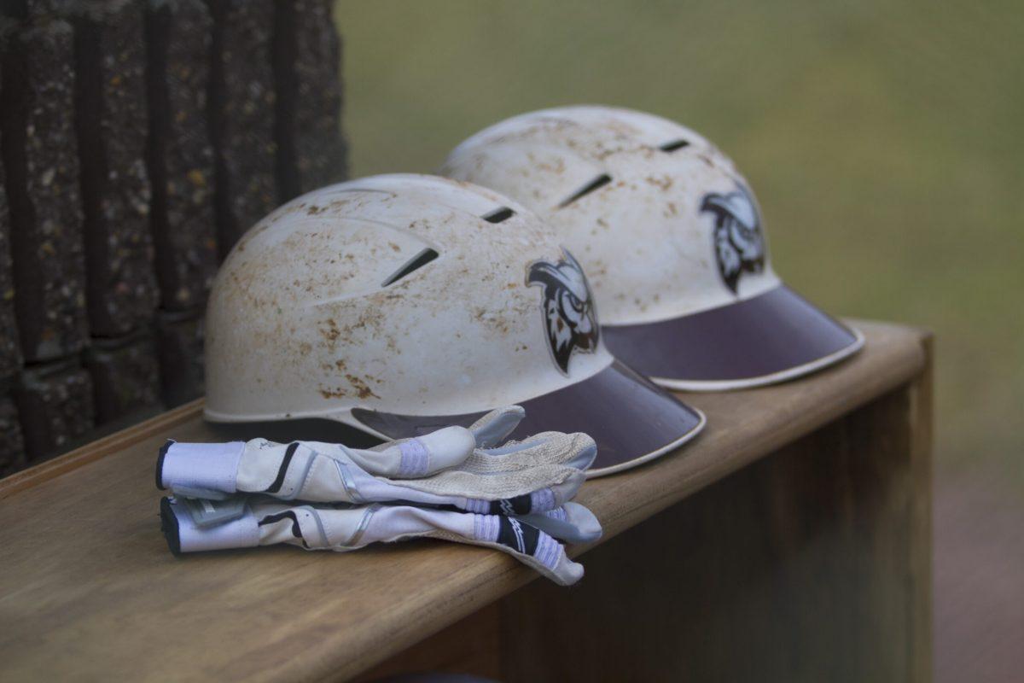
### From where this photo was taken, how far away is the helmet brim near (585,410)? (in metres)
Around 0.987 metres

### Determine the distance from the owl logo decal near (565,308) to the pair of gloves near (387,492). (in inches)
Around 7.5 inches

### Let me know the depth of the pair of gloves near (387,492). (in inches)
Around 33.6 inches

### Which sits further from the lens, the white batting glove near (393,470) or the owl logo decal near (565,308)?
The owl logo decal

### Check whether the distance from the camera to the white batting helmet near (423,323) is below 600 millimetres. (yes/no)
No

